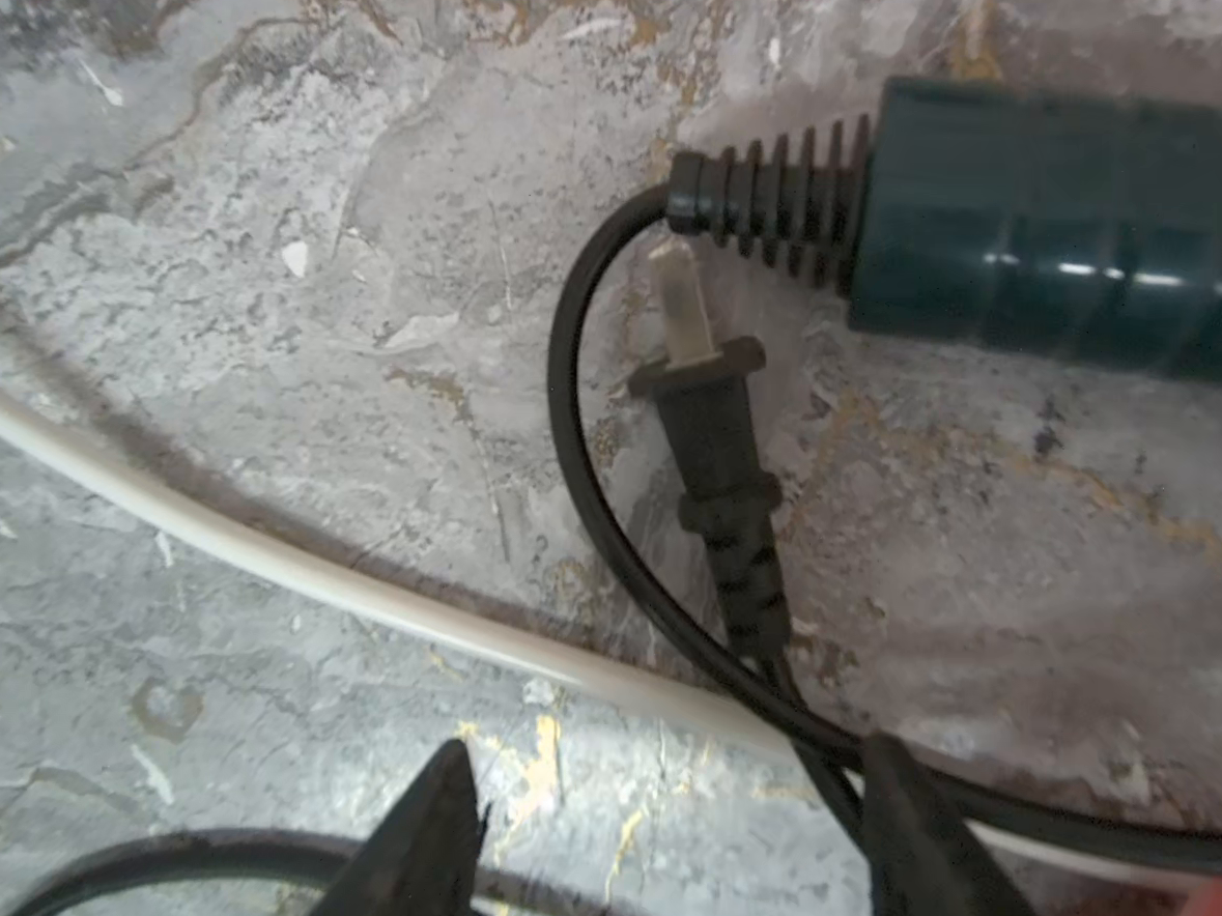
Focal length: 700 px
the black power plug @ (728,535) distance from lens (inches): 4.2
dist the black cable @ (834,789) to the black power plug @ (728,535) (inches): 1.7
